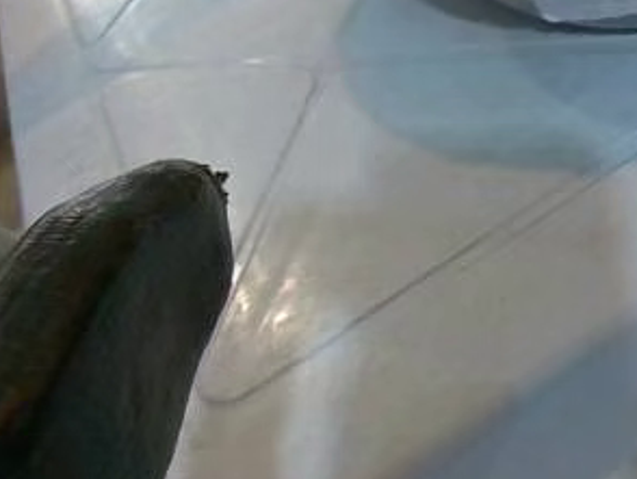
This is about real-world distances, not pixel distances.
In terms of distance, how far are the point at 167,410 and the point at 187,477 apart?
0.087 metres

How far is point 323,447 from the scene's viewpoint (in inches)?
6.45

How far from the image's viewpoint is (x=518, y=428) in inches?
6.08

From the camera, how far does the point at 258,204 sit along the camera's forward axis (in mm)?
220

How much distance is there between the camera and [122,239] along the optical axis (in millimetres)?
79

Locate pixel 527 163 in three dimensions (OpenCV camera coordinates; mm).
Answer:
(46, -17, 188)

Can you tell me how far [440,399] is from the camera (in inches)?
6.26

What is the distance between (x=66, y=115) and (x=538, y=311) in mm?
193

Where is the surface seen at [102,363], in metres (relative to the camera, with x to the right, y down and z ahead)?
(-0.017, 0.009, 0.073)

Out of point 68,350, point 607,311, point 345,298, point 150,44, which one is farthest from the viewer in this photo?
point 150,44

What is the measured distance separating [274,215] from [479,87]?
59 mm

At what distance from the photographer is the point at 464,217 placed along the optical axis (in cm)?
18.5

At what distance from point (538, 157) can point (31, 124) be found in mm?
189

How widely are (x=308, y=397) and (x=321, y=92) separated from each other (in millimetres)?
99

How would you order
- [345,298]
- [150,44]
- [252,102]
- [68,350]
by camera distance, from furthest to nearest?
[150,44]
[252,102]
[345,298]
[68,350]

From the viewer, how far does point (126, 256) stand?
0.078m

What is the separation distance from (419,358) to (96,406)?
0.102 m

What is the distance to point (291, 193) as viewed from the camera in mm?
218

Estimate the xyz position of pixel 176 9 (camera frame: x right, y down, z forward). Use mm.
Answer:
(-51, -83, 319)

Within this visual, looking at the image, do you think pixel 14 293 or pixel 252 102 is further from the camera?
pixel 252 102

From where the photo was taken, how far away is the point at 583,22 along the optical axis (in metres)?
0.203

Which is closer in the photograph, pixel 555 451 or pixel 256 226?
pixel 555 451

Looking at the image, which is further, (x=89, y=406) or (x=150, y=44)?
(x=150, y=44)
